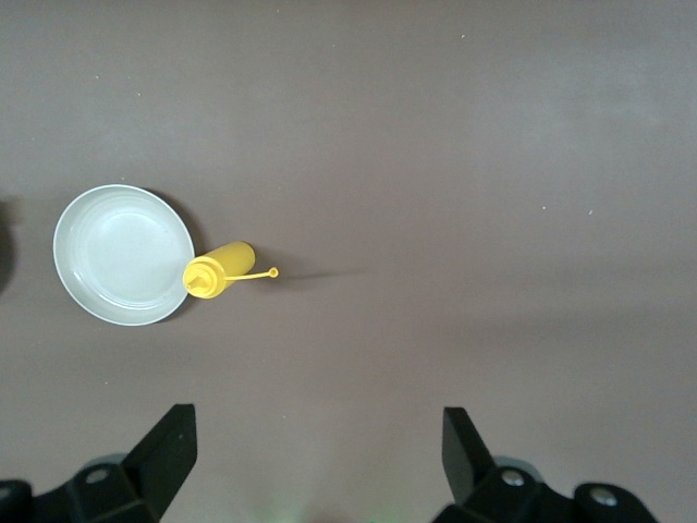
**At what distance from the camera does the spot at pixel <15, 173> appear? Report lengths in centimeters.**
58.6 centimeters.

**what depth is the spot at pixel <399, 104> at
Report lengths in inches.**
21.9 inches.

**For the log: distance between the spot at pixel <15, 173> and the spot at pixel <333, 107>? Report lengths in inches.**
17.9 inches.

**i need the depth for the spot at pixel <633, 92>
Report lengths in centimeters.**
54.7 centimeters.

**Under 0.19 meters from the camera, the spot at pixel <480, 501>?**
Yes.

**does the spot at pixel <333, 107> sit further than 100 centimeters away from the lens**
No.

